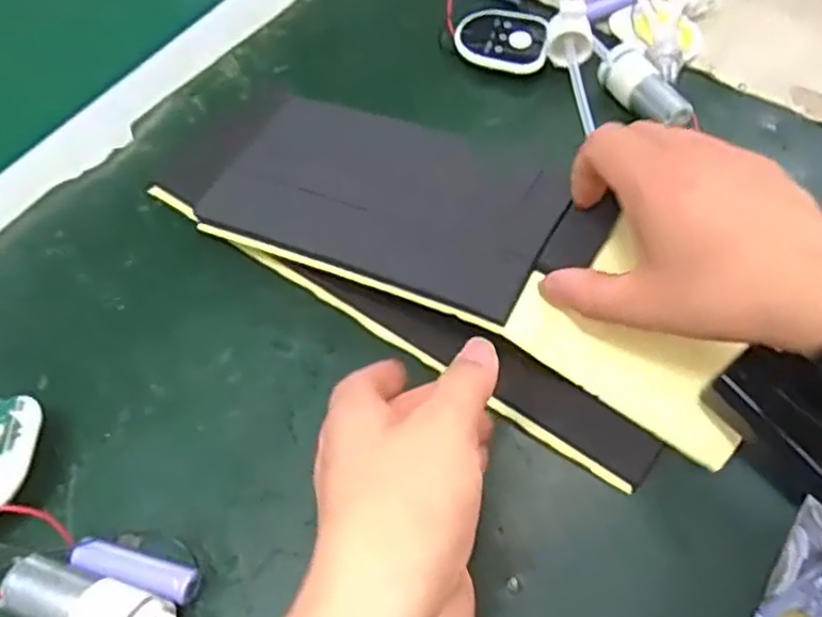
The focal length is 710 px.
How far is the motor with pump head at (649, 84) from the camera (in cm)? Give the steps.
Endpoints: (596, 39), (676, 126)
Real size ≈ 7.0 cm
Size in pixels = sqrt((676 - 596)^2 + (126 - 39)^2) = 118 px
Depth = focal length * real size / size in pixels = 710 * 7.0 / 118 = 42.1 cm
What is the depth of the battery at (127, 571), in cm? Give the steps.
Endpoints: (70, 553), (197, 589)
Real size ≈ 5.4 cm
Size in pixels = sqrt((197 - 70)^2 + (589 - 553)^2) = 132 px
Depth = focal length * real size / size in pixels = 710 * 5.4 / 132 = 29.0 cm
